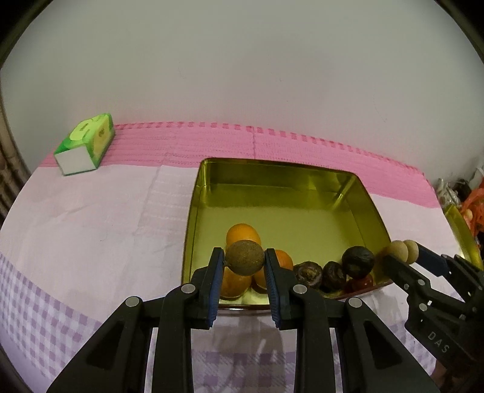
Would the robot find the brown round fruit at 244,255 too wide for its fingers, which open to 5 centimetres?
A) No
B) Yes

A

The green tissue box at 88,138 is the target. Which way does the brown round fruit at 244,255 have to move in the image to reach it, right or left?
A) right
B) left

B

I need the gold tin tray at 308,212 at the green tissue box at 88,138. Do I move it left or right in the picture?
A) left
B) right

A

